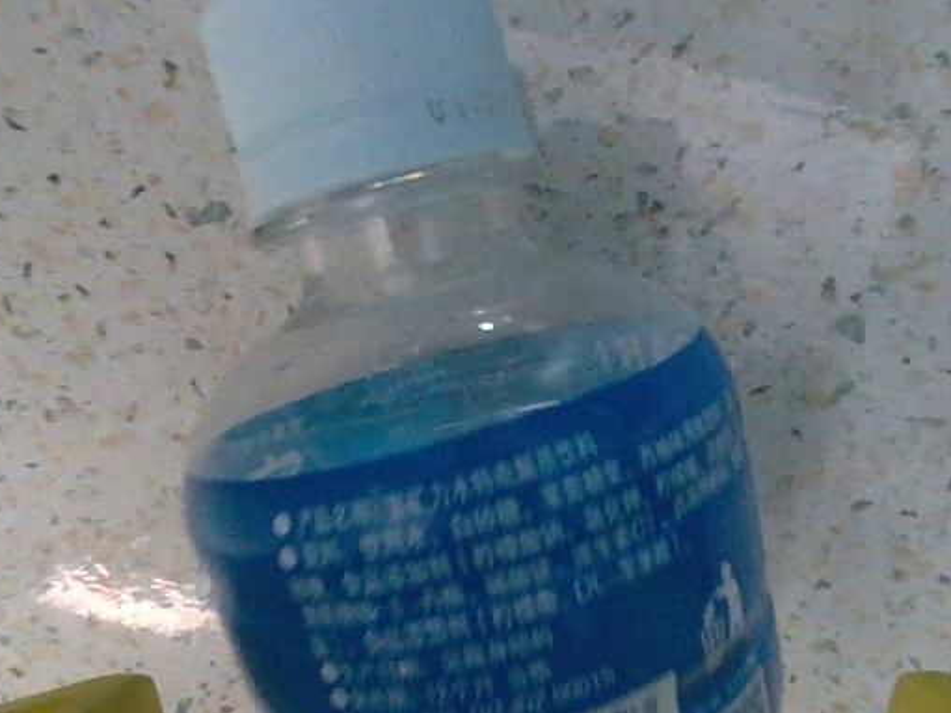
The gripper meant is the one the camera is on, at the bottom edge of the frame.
How much do the fingers need to go left or right to get in line with the blue-label bottle at pixel 490,579, in cm?
Answer: 0.3 cm left
How far is the blue-label bottle at pixel 490,579 from me, looking through this camera, in cm?
Answer: 5.9 cm
What is the up/down distance the TCP must travel in the tool frame to align with the blue-label bottle at pixel 490,579, in cm?
Answer: 3.6 cm up
